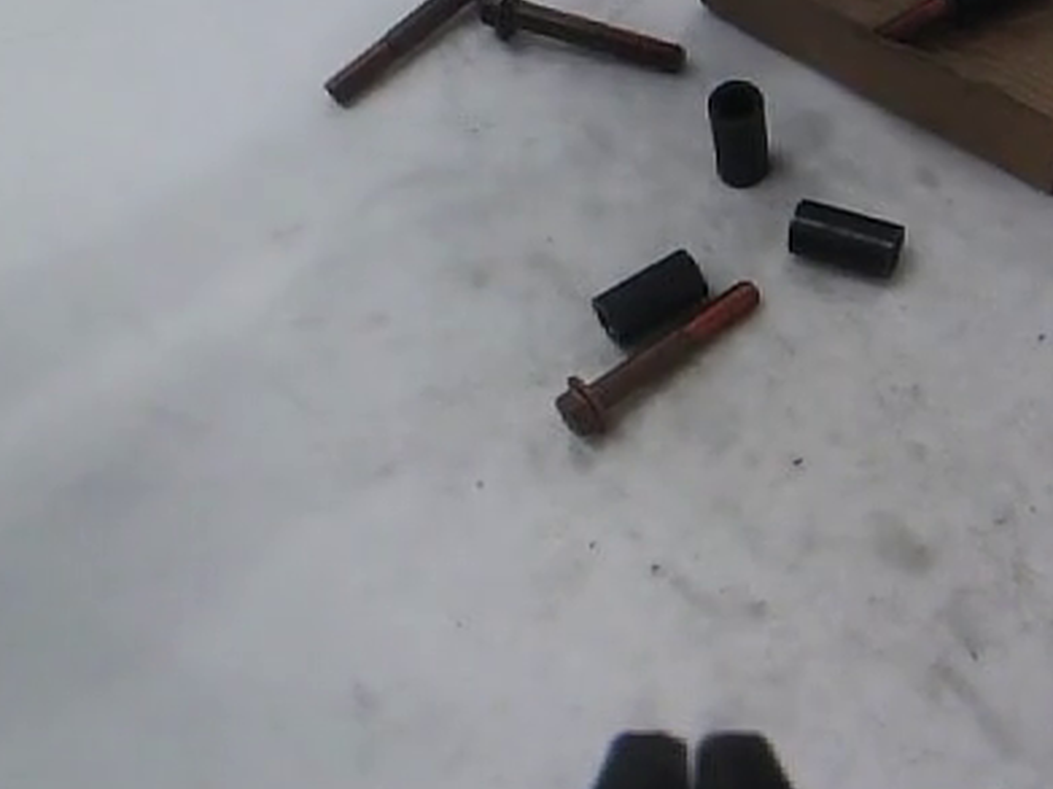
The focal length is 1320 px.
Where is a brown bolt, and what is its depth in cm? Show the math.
Location: (591, 402)
Opposite edges: (565, 423), (735, 286)
Apparent size = sqrt((735 - 565)^2 + (423 - 286)^2) = 218 px
Real size: about 7.0 cm
Depth = focal length * real size / apparent size = 1320 * 7.0 / 218 = 42.4 cm
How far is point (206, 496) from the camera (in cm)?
41.6
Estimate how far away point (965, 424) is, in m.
0.399
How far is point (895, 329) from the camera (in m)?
0.414
